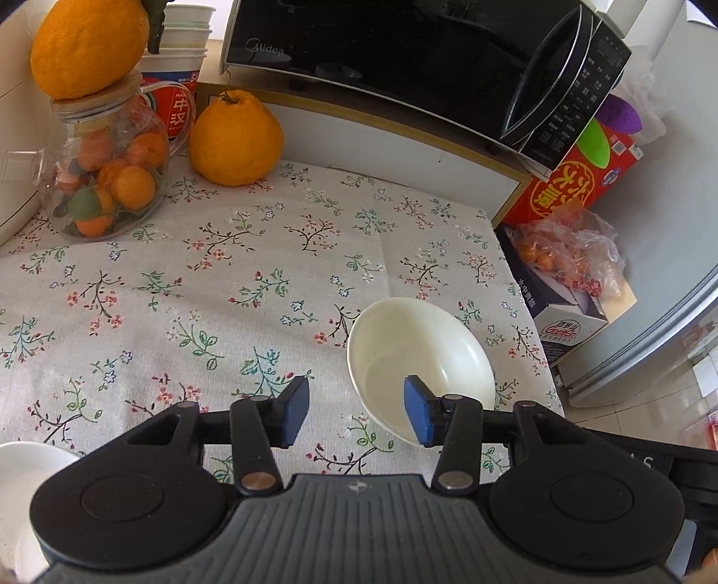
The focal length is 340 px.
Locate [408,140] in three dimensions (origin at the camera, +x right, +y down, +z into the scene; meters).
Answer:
(0.070, -0.221, 0.407)

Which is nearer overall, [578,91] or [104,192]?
[104,192]

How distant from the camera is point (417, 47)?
0.272 m

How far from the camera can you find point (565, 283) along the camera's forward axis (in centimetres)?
61.1

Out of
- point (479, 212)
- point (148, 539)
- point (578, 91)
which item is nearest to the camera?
point (148, 539)

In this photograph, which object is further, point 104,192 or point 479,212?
point 479,212

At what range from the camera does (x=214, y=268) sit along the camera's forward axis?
0.260m

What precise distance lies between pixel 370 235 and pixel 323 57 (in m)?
0.202

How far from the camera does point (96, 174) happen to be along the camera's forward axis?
0.662 feet

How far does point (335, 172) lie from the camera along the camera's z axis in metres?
0.402

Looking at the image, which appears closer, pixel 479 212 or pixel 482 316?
pixel 482 316

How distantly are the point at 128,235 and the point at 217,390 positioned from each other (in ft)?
0.534

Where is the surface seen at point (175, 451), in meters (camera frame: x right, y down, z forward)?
(-0.041, 0.033, 0.063)

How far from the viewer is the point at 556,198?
24.10 inches

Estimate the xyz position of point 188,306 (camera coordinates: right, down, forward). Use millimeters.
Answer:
(-123, 1, 224)

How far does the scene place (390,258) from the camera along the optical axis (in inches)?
13.53

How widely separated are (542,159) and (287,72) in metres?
0.348

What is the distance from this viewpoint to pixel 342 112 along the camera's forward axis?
368 millimetres

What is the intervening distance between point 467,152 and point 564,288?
38.6cm

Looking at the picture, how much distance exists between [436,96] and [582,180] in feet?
1.529

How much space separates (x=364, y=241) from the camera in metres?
0.341

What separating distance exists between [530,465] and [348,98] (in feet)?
1.461

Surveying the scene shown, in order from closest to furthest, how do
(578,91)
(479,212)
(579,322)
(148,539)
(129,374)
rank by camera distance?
1. (148,539)
2. (129,374)
3. (578,91)
4. (479,212)
5. (579,322)
